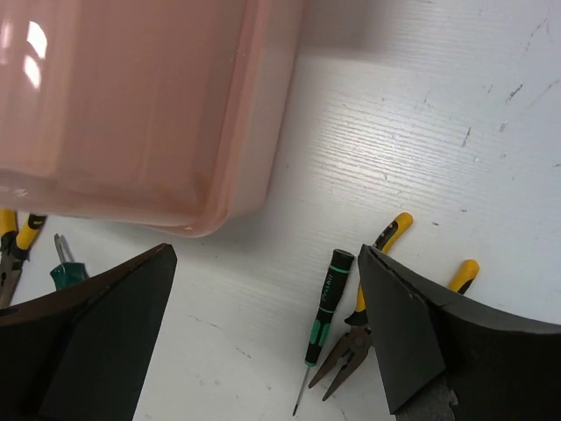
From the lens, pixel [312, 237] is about 287 millimeters away.
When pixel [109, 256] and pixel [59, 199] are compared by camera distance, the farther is pixel [109, 256].
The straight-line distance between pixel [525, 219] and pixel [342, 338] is 162 millimeters.
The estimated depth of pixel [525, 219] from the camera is 244 millimeters.
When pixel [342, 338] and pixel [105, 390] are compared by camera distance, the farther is pixel [342, 338].
